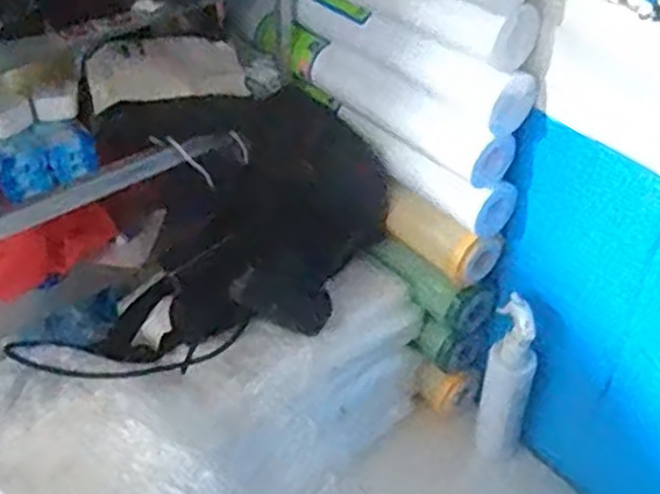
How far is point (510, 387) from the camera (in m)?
0.83
